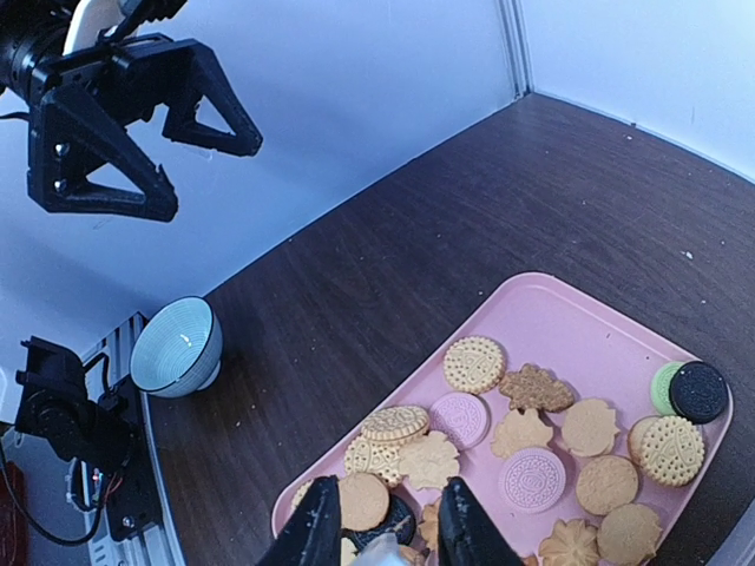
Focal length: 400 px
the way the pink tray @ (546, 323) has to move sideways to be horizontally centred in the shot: left.
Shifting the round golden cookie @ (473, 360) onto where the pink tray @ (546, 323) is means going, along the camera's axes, 2.5 inches to the right, 1.0 inches up and 0.4 inches forward.
